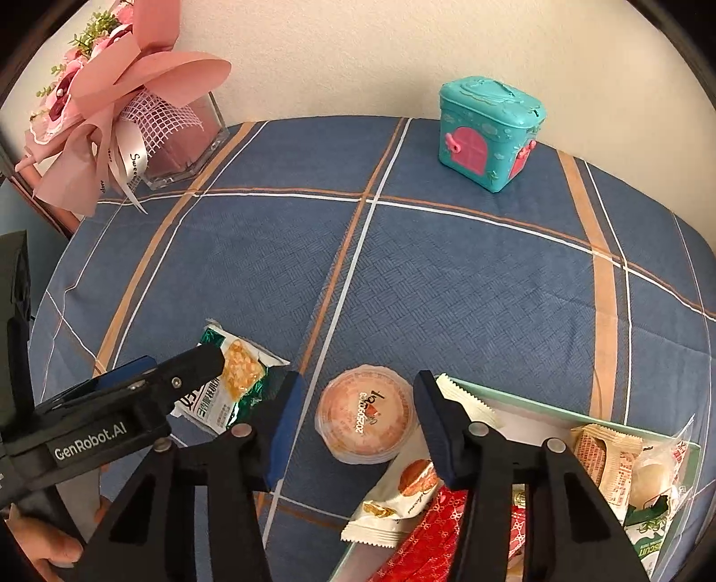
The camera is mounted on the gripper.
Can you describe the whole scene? A table against a pale wall is covered with a blue cloth that has white and orange lines. A pink bouquet with a big bow and a teal container with pink doors stand towards the back. Nearer the camera are a green and white packet, a round pink item in clear wrapping and an open box of wrapped snacks, with black gripper jaws in front.
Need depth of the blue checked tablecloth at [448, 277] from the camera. Close to 179 millimetres.
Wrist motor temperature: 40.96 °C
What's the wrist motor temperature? 40.96 °C
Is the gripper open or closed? It's open.
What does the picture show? A black gripper is held over a blue checked tablecloth with wrapped snacks, a box of packets, a teal toy box and a pink bouquet on it.
